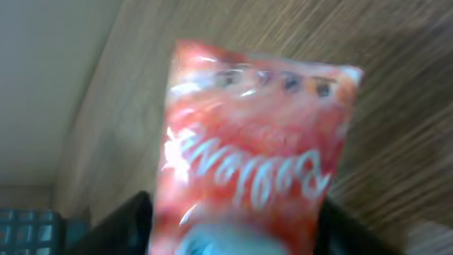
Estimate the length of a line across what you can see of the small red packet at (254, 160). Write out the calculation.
True size ~ 5.2 cm
Endpoints: (163, 146), (333, 173)
Size in pixels = sqrt((333 - 163)**2 + (173 - 146)**2) = 172 px
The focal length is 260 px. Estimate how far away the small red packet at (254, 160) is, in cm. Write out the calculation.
Distance from the camera = focal length * true size / size in pixels = 260 * 5.2 / 172 = 7.9 cm
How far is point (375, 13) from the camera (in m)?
0.11
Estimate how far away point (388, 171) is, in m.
0.10
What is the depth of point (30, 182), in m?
0.73
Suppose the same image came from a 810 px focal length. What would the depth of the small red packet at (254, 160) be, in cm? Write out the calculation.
Distance from the camera = focal length * true size / size in pixels = 810 * 5.2 / 172 = 24.5 cm
